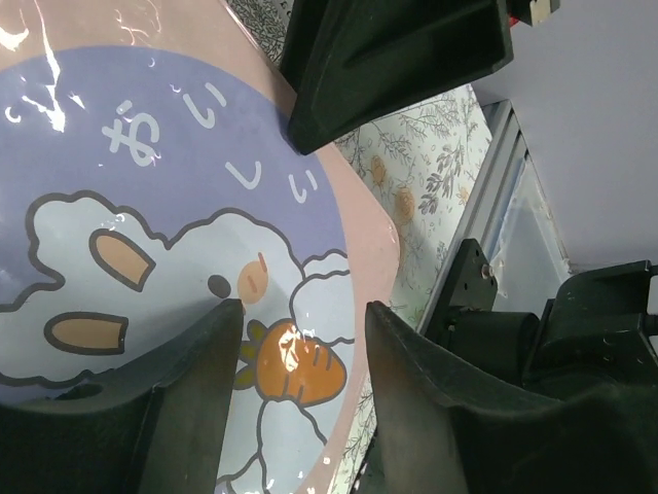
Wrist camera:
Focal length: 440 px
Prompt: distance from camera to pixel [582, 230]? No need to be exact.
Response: 0.61 metres.

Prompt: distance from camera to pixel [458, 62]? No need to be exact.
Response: 0.16 metres.

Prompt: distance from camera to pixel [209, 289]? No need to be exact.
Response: 0.15 metres.

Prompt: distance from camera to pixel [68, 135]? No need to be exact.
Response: 0.12 metres.

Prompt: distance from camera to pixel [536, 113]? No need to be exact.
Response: 0.53 metres.

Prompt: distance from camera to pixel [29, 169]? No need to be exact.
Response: 0.11 metres.

